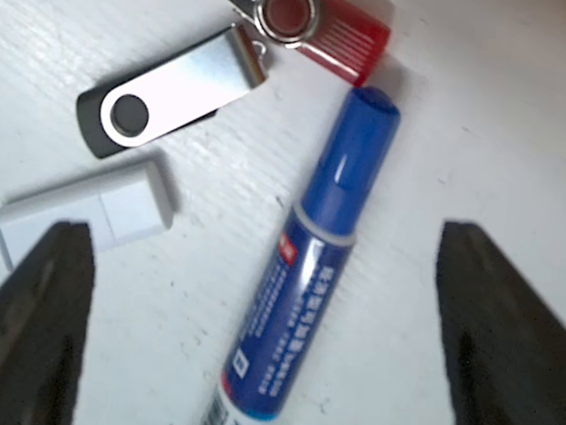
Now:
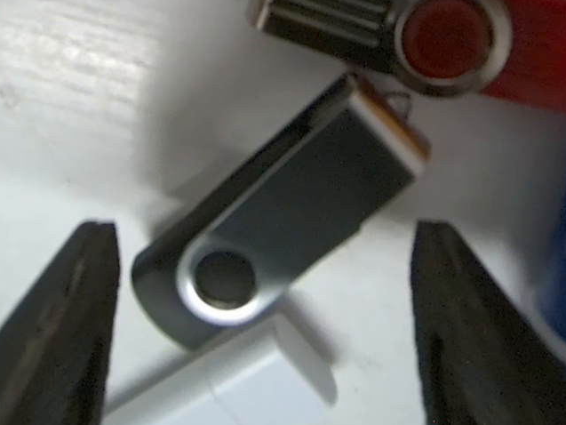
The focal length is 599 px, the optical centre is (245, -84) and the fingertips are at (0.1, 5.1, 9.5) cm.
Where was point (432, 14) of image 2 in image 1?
out of view
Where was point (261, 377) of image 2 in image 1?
[130, 195]
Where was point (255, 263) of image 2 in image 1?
[151, 111]
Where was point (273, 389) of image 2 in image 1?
[134, 206]
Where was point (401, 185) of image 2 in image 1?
[245, 91]
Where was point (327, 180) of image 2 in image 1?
[204, 76]
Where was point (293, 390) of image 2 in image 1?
[146, 211]
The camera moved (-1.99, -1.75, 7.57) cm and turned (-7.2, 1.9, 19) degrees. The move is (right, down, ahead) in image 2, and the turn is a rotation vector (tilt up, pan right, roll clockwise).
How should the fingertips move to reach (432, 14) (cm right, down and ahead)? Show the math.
In image 1: out of view, so can't triangulate
Depth by eye ≈ 8.8 cm
Right of the camera ≈ 2.8 cm
Down from the camera ≈ 1.3 cm
From the fingertips = (right, down, depth) - fingertips = (2.8, 1.3, 8.8) - (0.1, 5.1, 9.5) = (2.7, -3.8, -0.7) cm
Between the fingers? no
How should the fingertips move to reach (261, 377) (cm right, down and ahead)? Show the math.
In image 1: (130, 195)
Lens distortion: small
Without the rotation = (130, 195) rotated by (7.2, -1.9, -19) degrees = (197, 134)
Shift in y = 134 - 377 = -243 px
Pixels from centre = 134 - (-84) = 218 px
Depth = (focal length * move down - pixels from centre * move ahead) / shift = (599 * (-1.75) - 218 * 7.57) / (-243) = (-1048.25 - 1650.26) / (-243) = -2698.51 / (-243) = 11.1 cm
Right of the camera ≈ 0.3 cm
Down from the camera ≈ 8.0 cm
From the fingertips = (right, down, depth) - fingertips = (0.3, 8.0, 11.1) - (0.1, 5.1, 9.5) = (0.2, 2.9, 1.6) cm
Between the fingers? no
